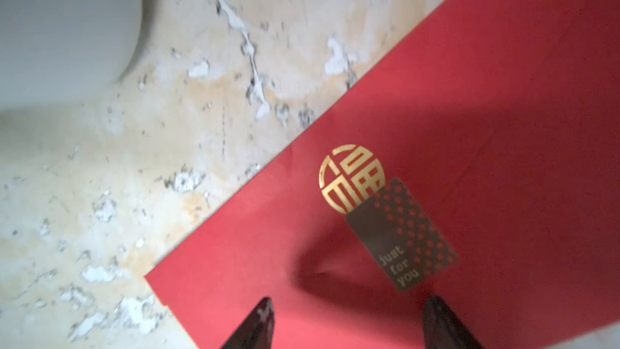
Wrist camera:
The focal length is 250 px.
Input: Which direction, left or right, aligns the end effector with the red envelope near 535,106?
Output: right
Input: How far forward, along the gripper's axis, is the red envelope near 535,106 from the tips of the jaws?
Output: 0.017 m
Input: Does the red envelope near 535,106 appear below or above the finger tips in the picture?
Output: above
